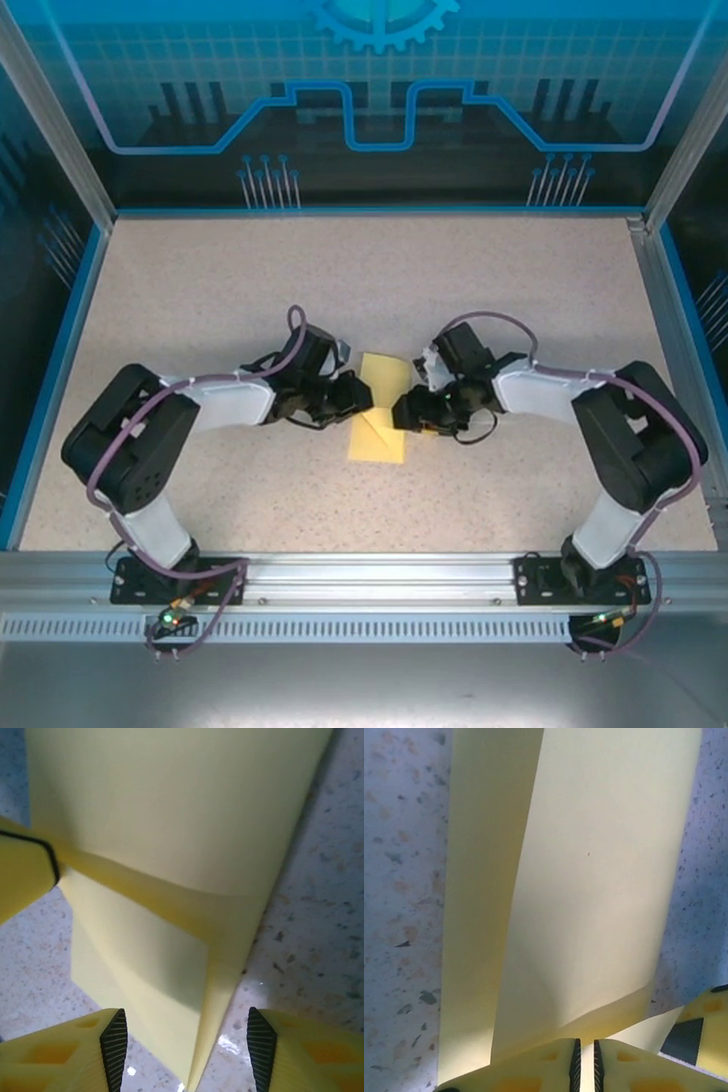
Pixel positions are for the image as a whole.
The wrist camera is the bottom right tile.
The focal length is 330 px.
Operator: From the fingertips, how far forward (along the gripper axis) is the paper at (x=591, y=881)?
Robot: 44 mm
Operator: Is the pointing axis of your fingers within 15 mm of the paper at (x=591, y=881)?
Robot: Nope
